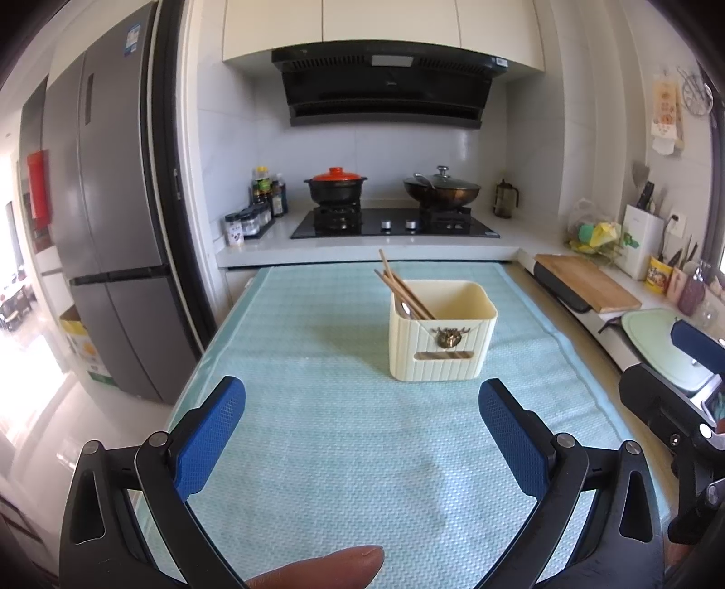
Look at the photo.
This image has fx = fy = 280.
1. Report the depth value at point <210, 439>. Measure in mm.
77 mm.
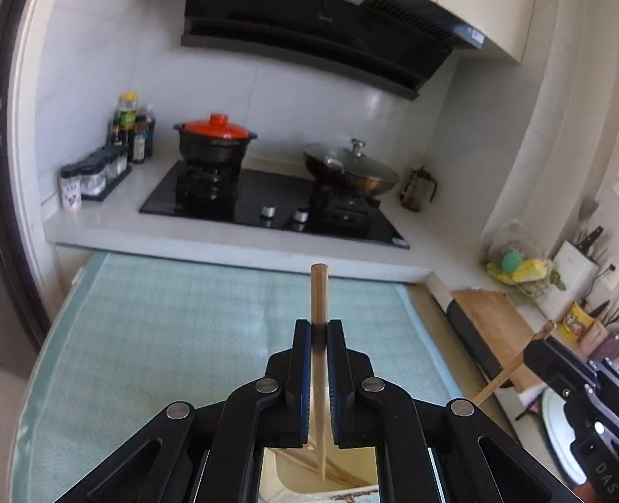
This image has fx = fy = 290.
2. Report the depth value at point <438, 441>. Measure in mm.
59 mm.
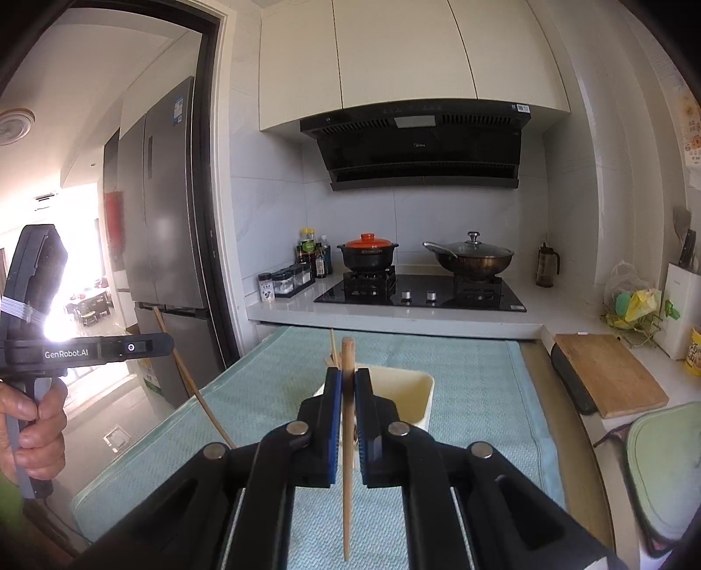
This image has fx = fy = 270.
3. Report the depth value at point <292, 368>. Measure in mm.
671 mm.
